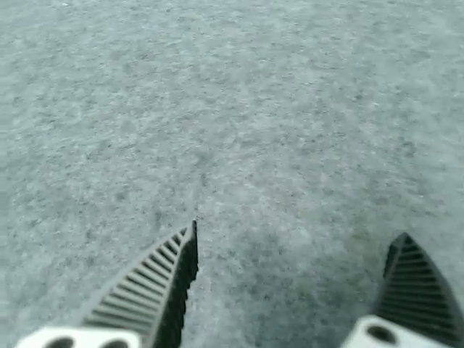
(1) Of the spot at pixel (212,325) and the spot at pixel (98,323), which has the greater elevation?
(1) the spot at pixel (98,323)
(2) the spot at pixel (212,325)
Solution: 1
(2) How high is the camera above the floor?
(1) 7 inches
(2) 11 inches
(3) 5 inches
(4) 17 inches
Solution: 1
